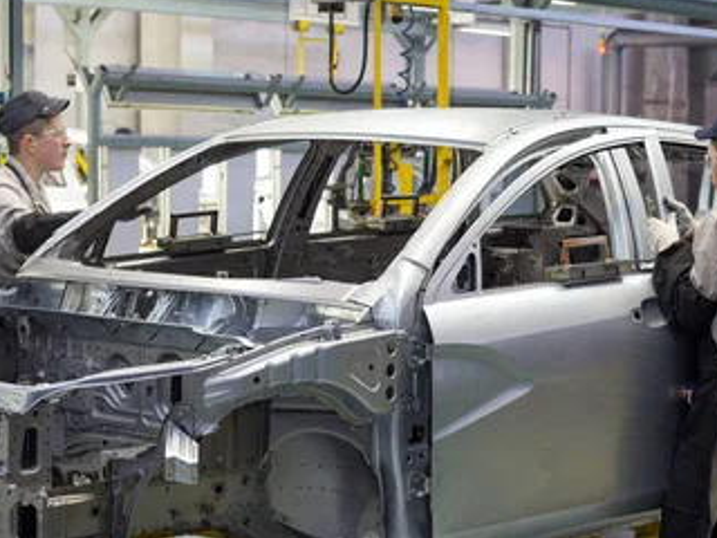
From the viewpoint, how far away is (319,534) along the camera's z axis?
482 centimetres

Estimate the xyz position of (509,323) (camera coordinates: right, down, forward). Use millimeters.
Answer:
(439, 159, 4891)

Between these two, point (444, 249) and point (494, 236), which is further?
point (494, 236)

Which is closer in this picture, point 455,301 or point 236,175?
point 455,301

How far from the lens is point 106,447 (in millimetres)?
4995

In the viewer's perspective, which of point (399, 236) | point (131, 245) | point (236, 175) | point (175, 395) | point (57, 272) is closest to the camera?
point (175, 395)

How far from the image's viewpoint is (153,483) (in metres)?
4.61

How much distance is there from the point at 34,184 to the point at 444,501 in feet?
7.48

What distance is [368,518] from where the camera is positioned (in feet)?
15.6

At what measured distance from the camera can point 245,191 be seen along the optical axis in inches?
474

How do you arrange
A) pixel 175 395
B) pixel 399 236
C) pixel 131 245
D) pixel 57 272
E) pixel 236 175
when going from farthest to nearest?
pixel 236 175 → pixel 131 245 → pixel 399 236 → pixel 57 272 → pixel 175 395

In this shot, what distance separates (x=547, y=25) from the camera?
781 inches

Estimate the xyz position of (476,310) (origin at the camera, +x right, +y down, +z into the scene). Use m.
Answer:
(0.34, 0.12, 4.82)

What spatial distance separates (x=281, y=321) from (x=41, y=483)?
34.4 inches

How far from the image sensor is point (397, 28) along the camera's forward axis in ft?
33.0

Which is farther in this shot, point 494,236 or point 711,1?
point 711,1

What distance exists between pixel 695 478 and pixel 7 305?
2218 mm

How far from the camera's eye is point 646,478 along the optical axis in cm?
534

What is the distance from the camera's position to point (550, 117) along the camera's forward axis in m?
5.59

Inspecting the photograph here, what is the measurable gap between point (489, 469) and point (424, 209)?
7.72 feet

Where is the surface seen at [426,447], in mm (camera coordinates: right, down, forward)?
(190, 497, 4702)

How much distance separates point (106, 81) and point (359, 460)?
613cm

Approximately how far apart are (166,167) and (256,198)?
6164 mm
